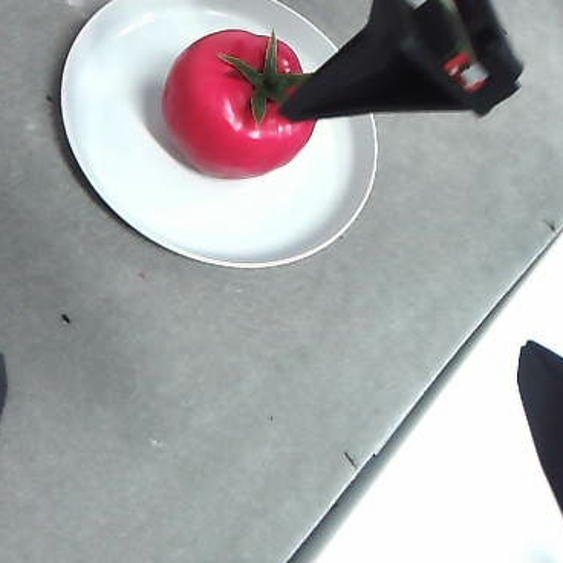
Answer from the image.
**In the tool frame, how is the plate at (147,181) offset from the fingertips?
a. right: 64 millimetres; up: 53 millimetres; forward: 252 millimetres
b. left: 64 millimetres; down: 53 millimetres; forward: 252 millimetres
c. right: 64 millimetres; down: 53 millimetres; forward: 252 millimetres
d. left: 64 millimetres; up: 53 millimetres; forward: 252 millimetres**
b

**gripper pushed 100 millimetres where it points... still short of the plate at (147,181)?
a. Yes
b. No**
a

